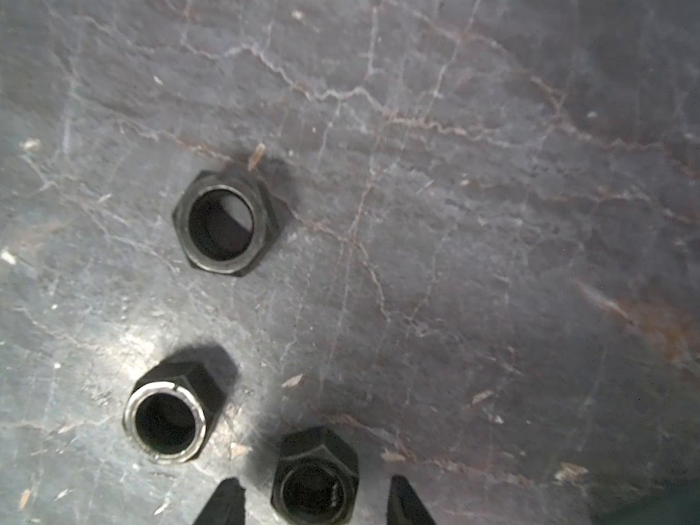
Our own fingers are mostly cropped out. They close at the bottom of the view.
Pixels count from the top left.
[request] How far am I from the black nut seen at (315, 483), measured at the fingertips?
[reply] 0.6 centimeters.
